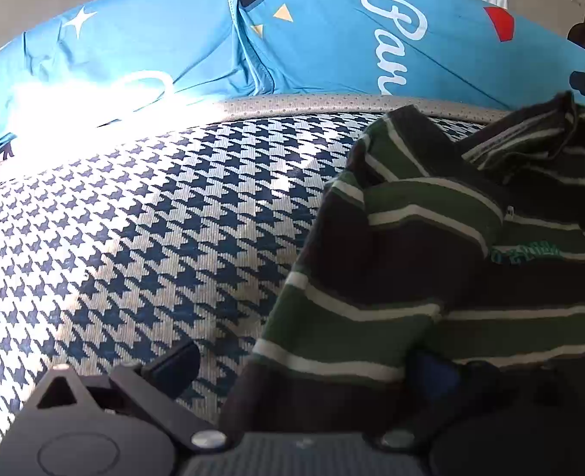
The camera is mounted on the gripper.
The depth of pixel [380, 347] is 0.12 m.
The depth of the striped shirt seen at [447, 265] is 0.14 m.
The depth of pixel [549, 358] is 0.14 m.
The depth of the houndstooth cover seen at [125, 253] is 0.20 m.
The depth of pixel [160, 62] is 0.29 m.
